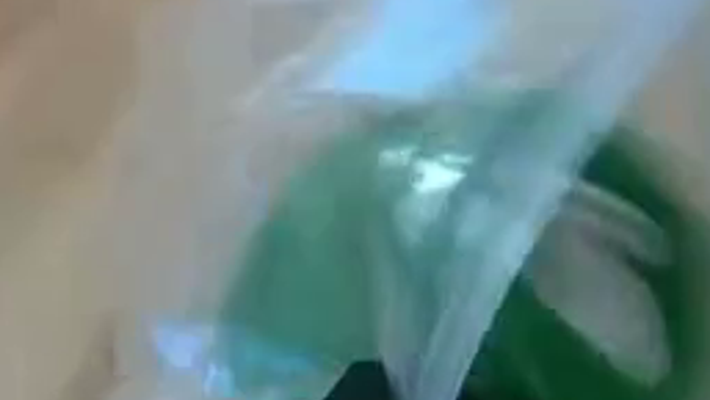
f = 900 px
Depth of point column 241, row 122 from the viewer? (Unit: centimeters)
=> 27.2 centimeters.
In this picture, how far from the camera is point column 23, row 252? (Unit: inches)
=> 10.2 inches.
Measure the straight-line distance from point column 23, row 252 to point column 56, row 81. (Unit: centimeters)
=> 5.7 centimeters.
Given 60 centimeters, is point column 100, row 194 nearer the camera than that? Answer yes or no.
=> Yes.
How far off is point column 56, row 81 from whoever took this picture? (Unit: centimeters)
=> 28.0 centimeters.
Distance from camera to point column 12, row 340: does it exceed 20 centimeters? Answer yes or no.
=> Yes.
